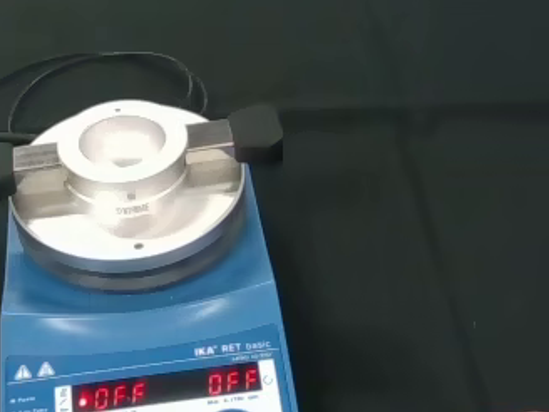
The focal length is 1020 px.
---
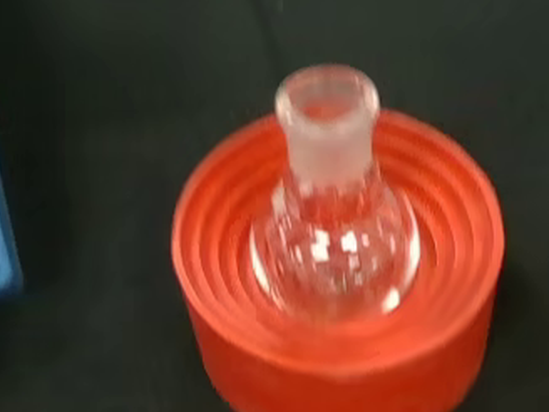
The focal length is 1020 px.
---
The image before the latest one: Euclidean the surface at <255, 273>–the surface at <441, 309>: 13.3cm.
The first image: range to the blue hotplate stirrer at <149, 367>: 55.9cm.
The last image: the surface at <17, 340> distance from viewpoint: 33.7cm.
